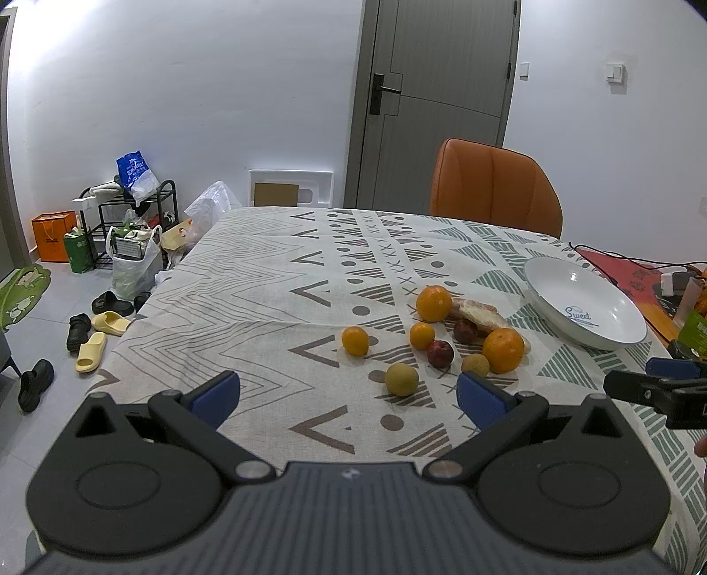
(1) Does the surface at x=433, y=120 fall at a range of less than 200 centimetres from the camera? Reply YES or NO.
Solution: YES
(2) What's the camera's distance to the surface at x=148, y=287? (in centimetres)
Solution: 153.2 centimetres
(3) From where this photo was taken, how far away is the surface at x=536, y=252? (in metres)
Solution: 0.552 metres
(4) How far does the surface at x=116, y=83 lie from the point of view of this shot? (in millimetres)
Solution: 1258 millimetres
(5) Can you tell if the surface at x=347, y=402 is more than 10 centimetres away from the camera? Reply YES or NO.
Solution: YES
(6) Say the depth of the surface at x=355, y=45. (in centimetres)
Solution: 135.3 centimetres
